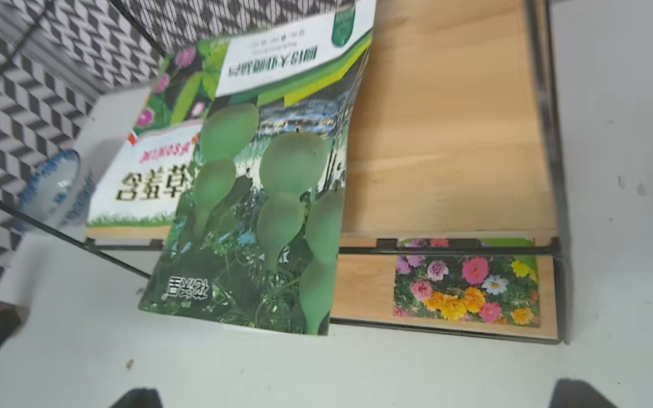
### Please tell me the depth of pixel (x=10, y=179) as seen from the camera. I need it in inches. Digits only.
28.1

### Pixel (x=640, y=40) farther than pixel (x=287, y=90) by, in inches? Digits only.
5.0

### How far back is pixel (x=631, y=2) relative to pixel (x=420, y=122), as seen by the camera, in inches? Digits only.
7.4

### What's the camera's distance to pixel (x=380, y=111), in inches? Digits only.
8.2

### How far is pixel (x=257, y=189) from where the picture was taken, in inches? Digits only.
8.6

